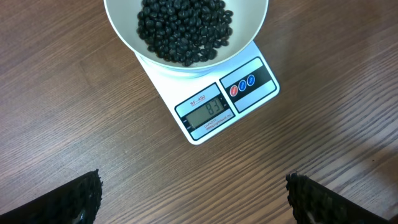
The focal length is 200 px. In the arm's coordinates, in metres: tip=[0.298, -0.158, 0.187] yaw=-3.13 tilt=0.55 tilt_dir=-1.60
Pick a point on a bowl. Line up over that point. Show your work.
Bowl: pixel (252, 37)
Going straight down, the gripper lands at: (194, 148)
Offset right in the image ≈ 0.056 m
Offset up in the image ≈ 0.119 m
Image right, in the arm's axes = (cos(yaw), sin(yaw)) = (cos(-3.13), sin(-3.13)) = (-1.000, -0.012)
Image up, in the arm's axes = (-sin(yaw), cos(yaw)) = (0.012, -1.000)
Move = offset right · image right + offset up · image up = 0.056 · (-1.000, -0.012) + 0.119 · (0.012, -1.000) = (-0.055, -0.120) m
Goal = tip + move = (0.298, -0.158) + (-0.055, -0.120) = (0.243, -0.278) m
Distance to move = √((-0.055)² + (-0.120)²) = 0.132 m
Already lined up (within 0.02 m)? 0.132 ≥ 0.02, so no
